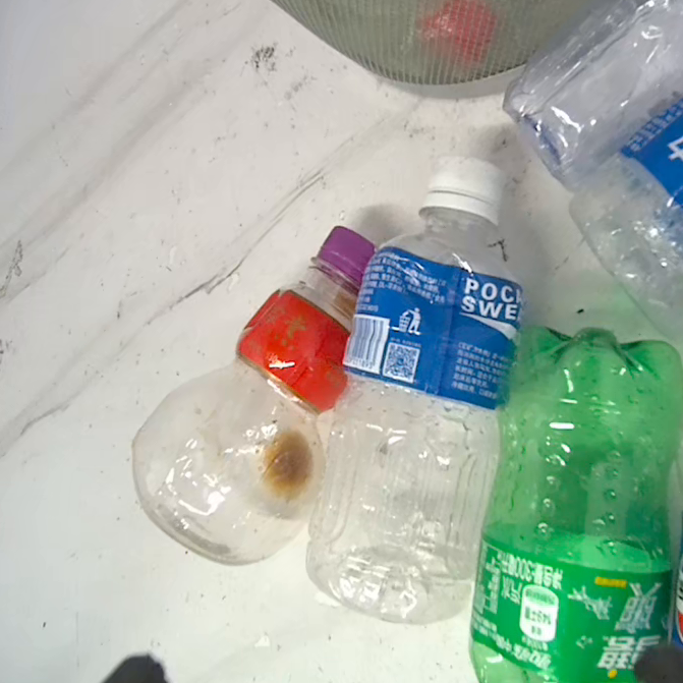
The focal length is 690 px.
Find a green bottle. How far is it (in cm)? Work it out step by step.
Pixel: (577, 548)
Opposite edges: (474, 596), (665, 621)
Span in pixels = sqrt((665 - 474)^2 + (621 - 596)^2) = 193 px
Physical span ≈ 5.8 cm
Distance = focal length * physical span / span in pixels = 690 * 5.8 / 193 = 20.7 cm
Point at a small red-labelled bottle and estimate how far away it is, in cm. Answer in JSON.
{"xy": [285, 356], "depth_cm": 28.8}
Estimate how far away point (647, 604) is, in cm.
20.7
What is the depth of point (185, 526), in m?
0.27
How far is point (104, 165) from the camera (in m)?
0.47
